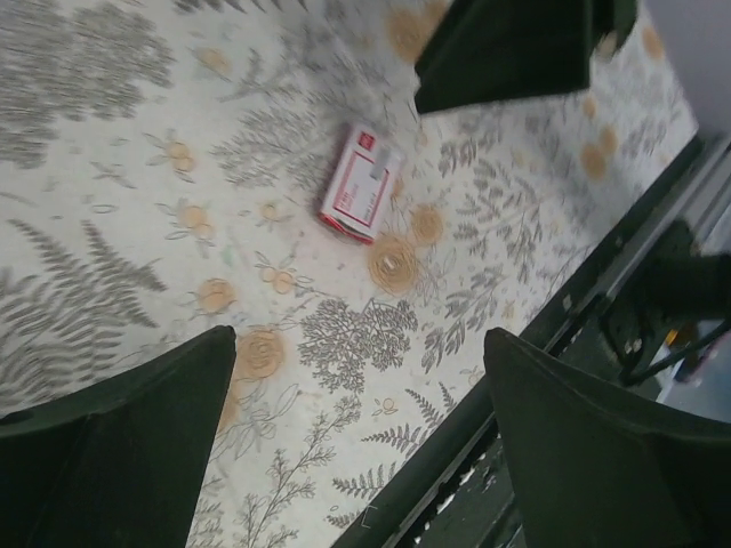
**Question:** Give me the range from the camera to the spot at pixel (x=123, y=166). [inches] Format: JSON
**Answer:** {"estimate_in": 8.8}

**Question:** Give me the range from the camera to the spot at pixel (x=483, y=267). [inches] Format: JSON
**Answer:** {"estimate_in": 13.3}

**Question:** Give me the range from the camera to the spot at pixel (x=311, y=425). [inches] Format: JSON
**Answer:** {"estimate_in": 10.1}

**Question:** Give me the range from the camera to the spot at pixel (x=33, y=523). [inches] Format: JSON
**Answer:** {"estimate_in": 2.5}

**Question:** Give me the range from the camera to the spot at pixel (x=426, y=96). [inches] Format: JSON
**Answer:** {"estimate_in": 8.7}

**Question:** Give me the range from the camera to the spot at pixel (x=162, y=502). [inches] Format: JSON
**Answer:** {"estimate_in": 3.8}

